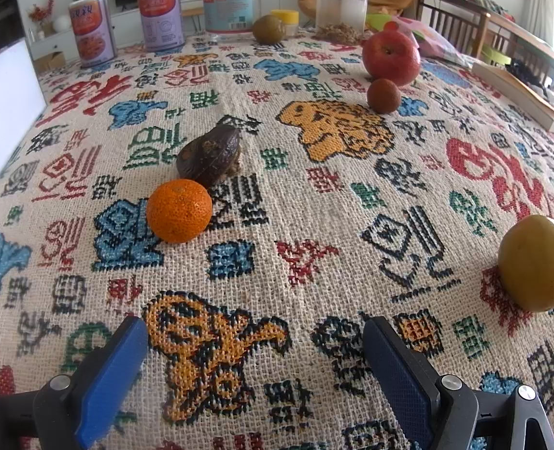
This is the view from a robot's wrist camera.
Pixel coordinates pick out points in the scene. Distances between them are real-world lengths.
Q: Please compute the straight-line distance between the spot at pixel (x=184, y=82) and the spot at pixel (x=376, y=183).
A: The distance is about 0.226 metres.
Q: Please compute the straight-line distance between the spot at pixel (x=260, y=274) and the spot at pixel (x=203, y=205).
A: The distance is about 0.041 metres.
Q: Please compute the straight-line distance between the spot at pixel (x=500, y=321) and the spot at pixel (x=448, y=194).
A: The distance is about 0.092 metres.
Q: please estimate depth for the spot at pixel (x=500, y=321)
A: Estimated at 0.118 metres.
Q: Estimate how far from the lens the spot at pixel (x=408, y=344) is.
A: About 0.112 metres from the camera.
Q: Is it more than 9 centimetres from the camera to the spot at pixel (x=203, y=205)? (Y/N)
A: Y
